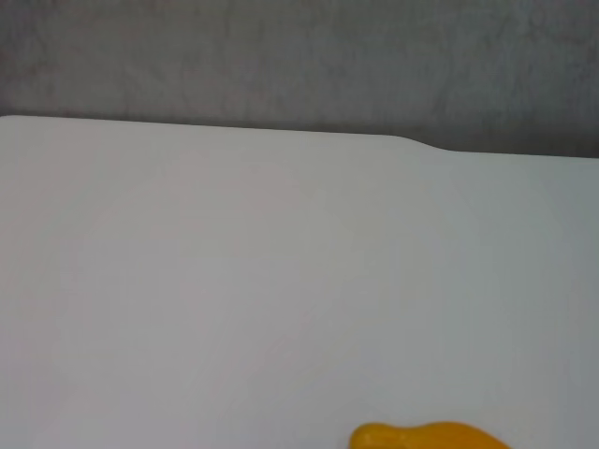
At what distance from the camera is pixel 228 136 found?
52.7cm

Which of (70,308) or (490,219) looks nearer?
(70,308)

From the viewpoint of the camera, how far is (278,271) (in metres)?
0.38

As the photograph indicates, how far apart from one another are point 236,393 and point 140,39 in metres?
0.33

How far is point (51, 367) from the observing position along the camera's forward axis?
1.026ft

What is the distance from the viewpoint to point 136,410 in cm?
29.4

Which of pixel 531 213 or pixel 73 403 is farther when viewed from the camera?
pixel 531 213

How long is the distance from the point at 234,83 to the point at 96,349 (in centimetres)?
28.3

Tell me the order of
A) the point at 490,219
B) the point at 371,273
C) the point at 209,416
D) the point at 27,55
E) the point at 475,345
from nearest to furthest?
the point at 209,416 → the point at 475,345 → the point at 371,273 → the point at 490,219 → the point at 27,55

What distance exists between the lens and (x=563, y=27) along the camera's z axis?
0.48 meters

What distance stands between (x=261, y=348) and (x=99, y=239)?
0.493ft

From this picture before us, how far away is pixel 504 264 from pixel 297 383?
183 millimetres

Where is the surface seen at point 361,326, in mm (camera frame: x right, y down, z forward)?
(42, 61, 348)

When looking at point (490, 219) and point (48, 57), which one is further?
point (48, 57)

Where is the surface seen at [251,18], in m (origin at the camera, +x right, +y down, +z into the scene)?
(-0.035, -0.175, 0.480)

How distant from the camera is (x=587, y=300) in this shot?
37.9cm

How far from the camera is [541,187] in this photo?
0.49 m

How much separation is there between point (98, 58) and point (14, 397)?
1.033ft

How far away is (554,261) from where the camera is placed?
0.41 meters

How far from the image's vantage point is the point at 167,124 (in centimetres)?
53.7

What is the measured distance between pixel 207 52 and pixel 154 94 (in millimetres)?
65

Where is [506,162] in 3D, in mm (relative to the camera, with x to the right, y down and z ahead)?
(192, -59, 517)

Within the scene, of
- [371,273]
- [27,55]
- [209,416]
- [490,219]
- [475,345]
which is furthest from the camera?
[27,55]
